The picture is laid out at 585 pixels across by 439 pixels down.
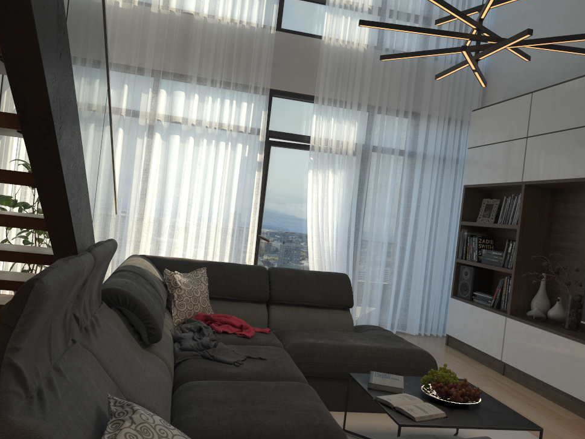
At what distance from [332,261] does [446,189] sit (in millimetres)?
1548

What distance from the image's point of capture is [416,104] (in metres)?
5.99

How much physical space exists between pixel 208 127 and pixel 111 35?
1294 mm

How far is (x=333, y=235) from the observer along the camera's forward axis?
18.4ft

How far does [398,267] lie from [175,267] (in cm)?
294

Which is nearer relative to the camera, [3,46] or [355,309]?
[3,46]

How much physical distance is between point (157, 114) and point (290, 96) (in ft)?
4.66

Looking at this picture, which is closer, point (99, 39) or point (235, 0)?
point (99, 39)

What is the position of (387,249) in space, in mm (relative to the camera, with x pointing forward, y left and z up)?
(5910, -1054, -327)

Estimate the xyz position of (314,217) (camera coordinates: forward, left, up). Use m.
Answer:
(5.54, -0.23, 0.02)

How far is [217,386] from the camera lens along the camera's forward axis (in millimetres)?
2312

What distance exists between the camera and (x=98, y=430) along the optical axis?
1371mm

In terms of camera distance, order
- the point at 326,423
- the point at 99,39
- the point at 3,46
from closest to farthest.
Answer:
the point at 3,46 < the point at 326,423 < the point at 99,39

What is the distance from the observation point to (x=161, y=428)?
53.0 inches

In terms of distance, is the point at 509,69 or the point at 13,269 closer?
the point at 13,269

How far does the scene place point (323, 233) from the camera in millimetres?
5536

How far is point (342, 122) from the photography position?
5650mm

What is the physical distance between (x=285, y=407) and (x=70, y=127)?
1.32 metres

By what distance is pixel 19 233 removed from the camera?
4.84 meters

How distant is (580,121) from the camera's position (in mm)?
4033

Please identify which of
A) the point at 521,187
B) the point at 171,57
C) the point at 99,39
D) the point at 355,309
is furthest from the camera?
the point at 355,309

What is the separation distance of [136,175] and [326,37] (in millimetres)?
2413

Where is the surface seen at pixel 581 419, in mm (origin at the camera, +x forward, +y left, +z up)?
(3690, -1990, -1382)
